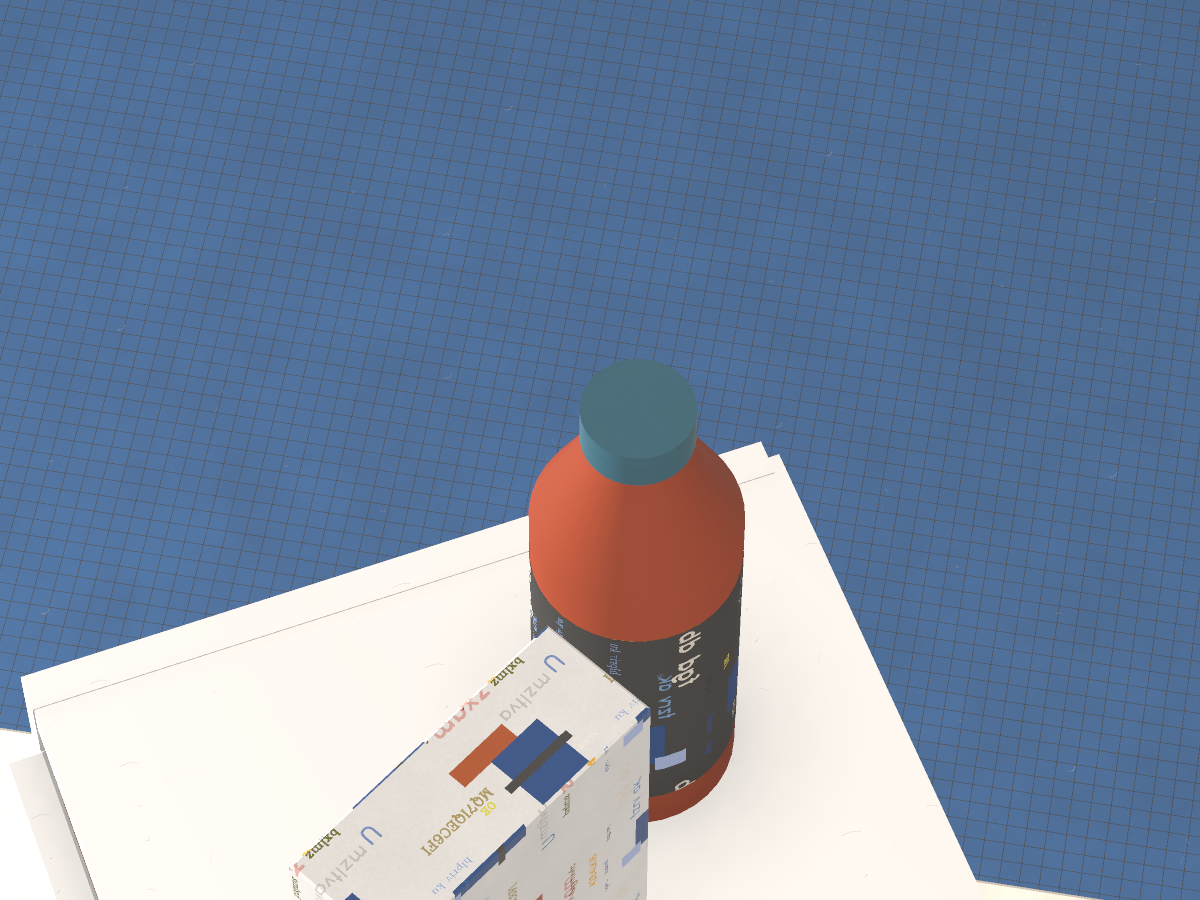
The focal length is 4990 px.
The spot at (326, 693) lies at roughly 1.42 meters from the camera.
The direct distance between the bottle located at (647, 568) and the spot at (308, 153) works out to 2.01 meters.
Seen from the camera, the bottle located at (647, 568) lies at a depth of 1.29 meters.
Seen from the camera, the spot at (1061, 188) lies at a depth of 3.27 meters.
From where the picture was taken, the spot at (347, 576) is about 1.44 meters away.
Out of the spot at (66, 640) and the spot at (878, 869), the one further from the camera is the spot at (66, 640).
